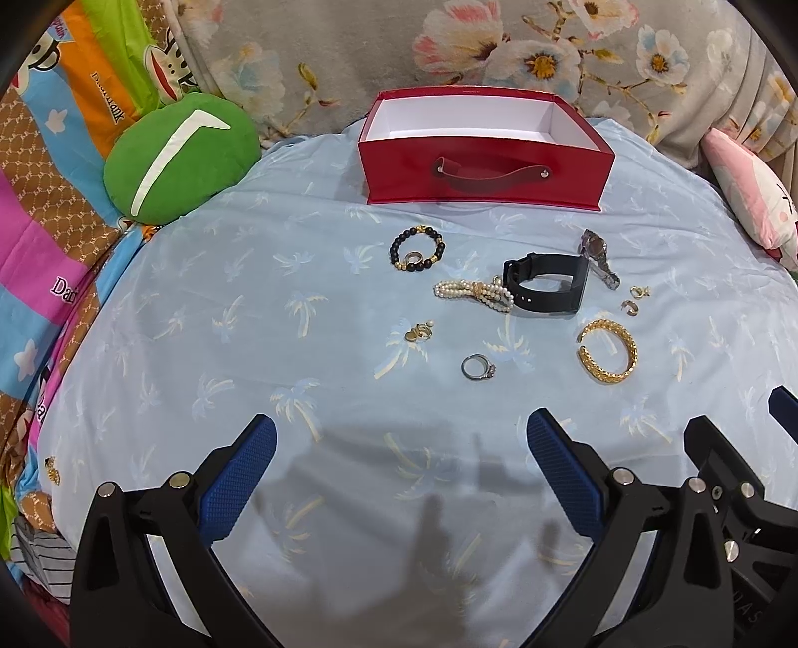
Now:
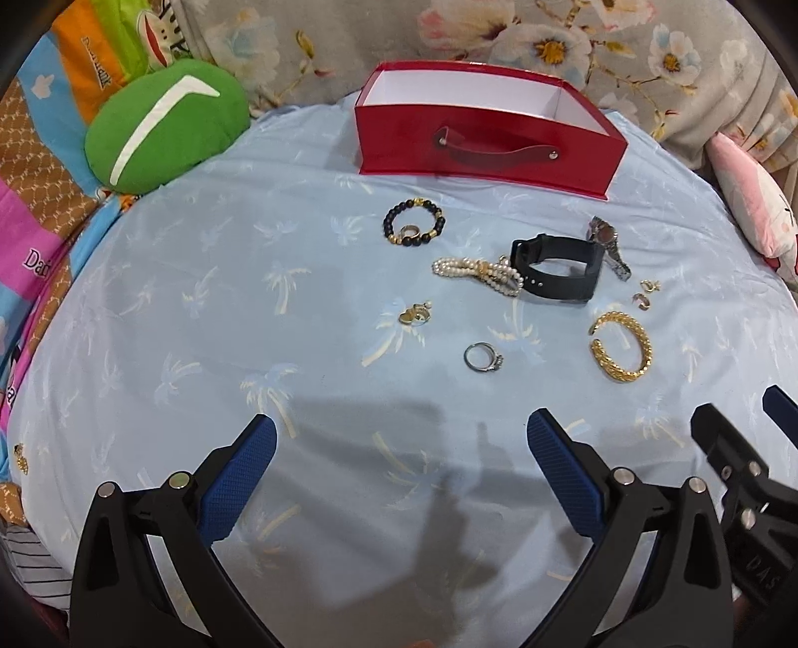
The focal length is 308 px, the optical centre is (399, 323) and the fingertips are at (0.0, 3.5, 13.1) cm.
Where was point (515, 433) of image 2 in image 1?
[509, 433]
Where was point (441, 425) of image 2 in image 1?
[442, 427]
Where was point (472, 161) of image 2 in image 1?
[469, 187]
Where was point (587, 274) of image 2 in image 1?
[572, 288]
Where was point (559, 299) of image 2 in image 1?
[549, 312]
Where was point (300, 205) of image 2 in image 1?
[315, 237]
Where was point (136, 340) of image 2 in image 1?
[171, 362]
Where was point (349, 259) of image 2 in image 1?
[361, 286]
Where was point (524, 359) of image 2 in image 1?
[515, 368]
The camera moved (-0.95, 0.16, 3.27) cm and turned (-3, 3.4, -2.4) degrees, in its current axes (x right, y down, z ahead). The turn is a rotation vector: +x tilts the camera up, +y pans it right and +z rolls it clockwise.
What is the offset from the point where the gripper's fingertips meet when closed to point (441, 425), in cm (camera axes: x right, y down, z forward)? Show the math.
Match in image 1: (442, 427)
Lens distortion: small
With the camera's turn undone = (442, 427) rotated by (3, -3.4, 2.4) degrees = (419, 410)
Disparity in x = 419 - 441 = -22 px
Pixels from centre = 419 - 399 = 20 px
Depth = (focal length * move right - pixels from centre * move ahead) / disparity = (308 * (-0.95) - 20 * 3.27) / (-22) = (-292.6 - 65.4) / (-22) = -358 / (-22) = 16.3 cm
Right of the camera: about 2.3 cm
Down from the camera: about 5.7 cm
Offset = (right, down, depth) - fingertips = (2.3, 5.7, 16.3) - (0.0, 3.5, 13.1) = (2.3, 2.2, 3.2) cm
Between the fingers? no
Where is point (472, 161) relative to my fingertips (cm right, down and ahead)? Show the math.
Match in image 1: (469, 187)
Lens distortion: too large to triangulate
Estimated depth: about 28.2 cm
Right of the camera: about 7.7 cm
Down from the camera: about -16.9 cm
Offset = (right, down, depth) - fingertips = (7.7, -16.9, 28.2) - (0.0, 3.5, 13.1) = (7.7, -20.4, 15.1) cm
Between the fingers? no
